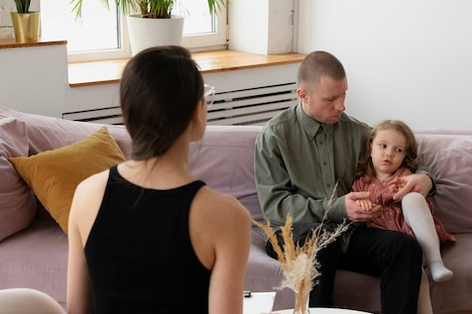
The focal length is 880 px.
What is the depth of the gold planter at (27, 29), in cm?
406.6
